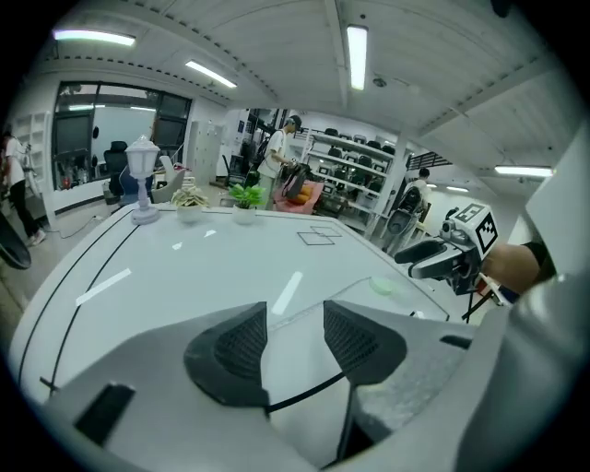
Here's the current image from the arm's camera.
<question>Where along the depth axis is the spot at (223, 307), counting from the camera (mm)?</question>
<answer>Around 149 millimeters</answer>
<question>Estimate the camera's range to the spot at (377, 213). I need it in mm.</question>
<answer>Around 2758 millimeters</answer>
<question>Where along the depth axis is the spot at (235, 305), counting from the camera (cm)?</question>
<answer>Around 15.7 centimeters</answer>
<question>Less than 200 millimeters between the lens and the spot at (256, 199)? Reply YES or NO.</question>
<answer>NO</answer>
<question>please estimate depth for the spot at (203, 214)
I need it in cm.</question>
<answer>Around 34.3 centimeters</answer>
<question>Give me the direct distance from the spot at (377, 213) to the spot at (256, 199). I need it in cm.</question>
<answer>Around 306.7 centimeters</answer>
